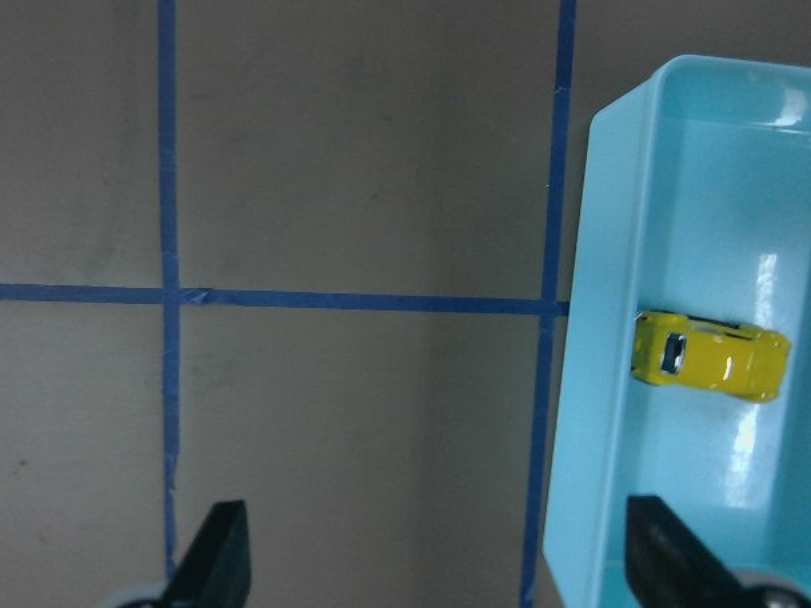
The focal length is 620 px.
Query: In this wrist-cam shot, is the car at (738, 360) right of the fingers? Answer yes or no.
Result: yes
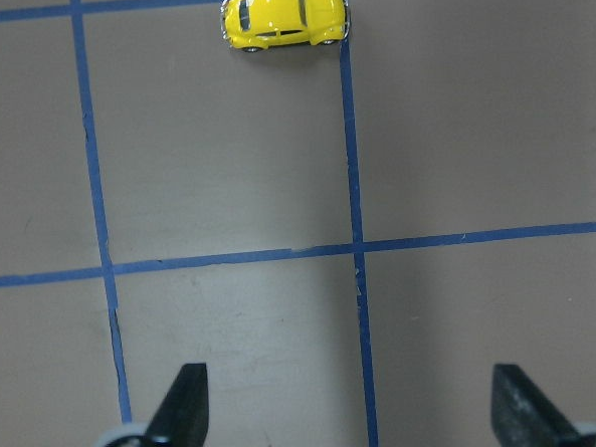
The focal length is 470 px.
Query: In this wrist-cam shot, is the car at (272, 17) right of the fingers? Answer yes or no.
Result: no
